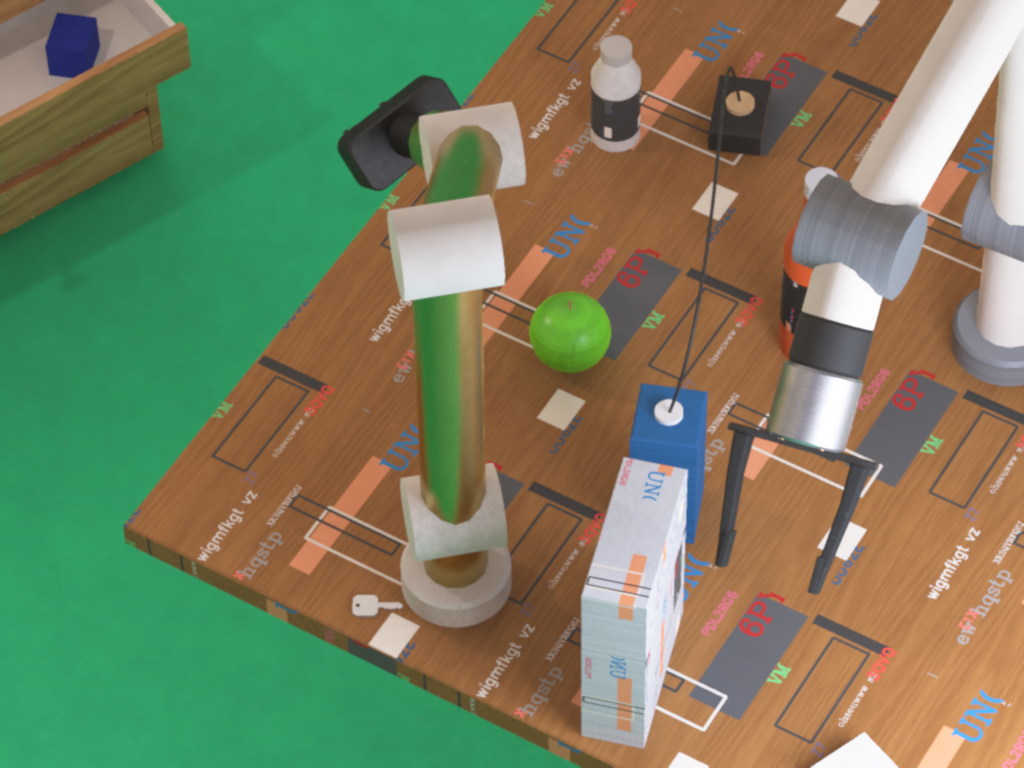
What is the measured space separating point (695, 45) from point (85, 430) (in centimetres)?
99.2

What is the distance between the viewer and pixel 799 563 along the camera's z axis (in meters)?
3.725

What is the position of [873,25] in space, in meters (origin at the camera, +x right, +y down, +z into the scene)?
(0.361, -0.358, 4.132)

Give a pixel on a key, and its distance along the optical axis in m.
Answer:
[371,606], 3.698 m

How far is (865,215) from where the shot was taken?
130.61 inches

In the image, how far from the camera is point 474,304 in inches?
132.05

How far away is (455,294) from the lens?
3327 millimetres

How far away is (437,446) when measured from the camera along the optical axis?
3.501m

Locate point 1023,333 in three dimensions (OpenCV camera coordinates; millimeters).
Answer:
(471, -47, 3817)

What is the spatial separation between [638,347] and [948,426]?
30.0 cm

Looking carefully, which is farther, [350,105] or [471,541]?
[350,105]

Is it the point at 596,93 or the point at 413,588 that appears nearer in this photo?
the point at 413,588

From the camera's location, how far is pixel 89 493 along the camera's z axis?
4.682 m

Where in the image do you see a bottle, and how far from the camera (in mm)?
[615,96], 3969 mm

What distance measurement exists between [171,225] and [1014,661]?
5.212 ft

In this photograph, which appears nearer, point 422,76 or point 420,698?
point 422,76

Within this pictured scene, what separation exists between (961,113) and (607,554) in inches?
18.76

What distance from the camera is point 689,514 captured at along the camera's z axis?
3.703 metres

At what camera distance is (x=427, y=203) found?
132.88 inches
